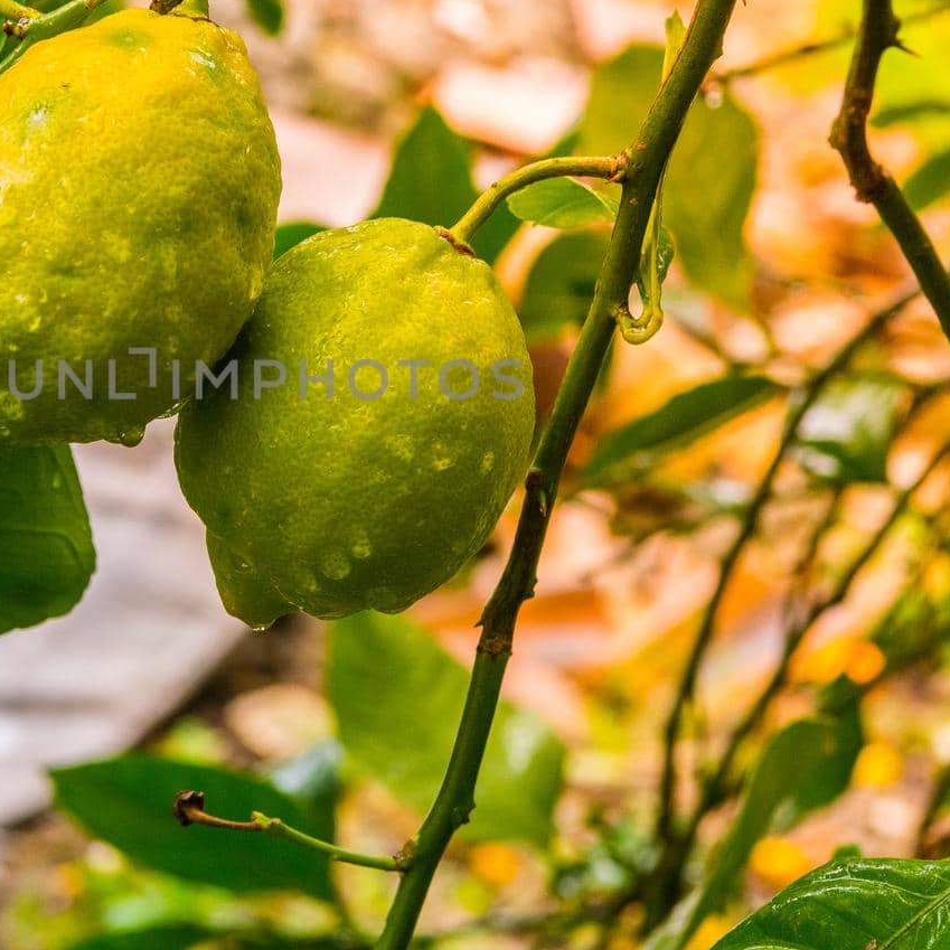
**From this vantage point, how far off is the green lemon at pixel [83, 240]? Measure in meters.**
Around 0.340 m

**I want to know how far the lemon stem at pixel [529, 179] is from the camera. Measure in meters.**
Around 0.378 m

**In this picture, how far from the camera is pixel [224, 168]? Measure in meters.**
Around 0.350 m

**How distant is the lemon stem at pixel [529, 179] from the green lemon at pixel [83, 240]? Measure in meters.**
Around 0.078 m

**How far apart, point to point, are pixel [224, 168] and pixel [385, 707]? Measure in meters.**
Around 0.300 m

**need distance pixel [100, 225] to pixel [251, 506]
Measure in meters.**
Around 0.052 m

